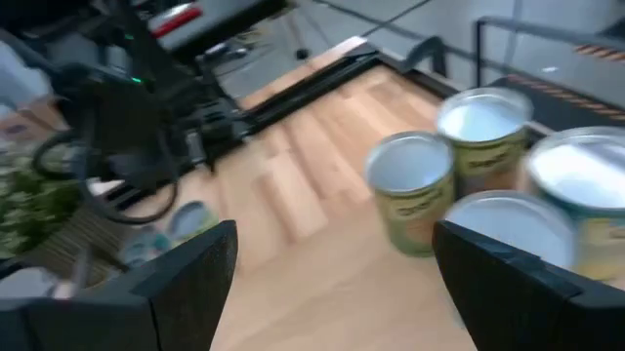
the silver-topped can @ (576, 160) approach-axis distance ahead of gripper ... 9.8 cm
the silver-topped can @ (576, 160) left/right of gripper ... Right
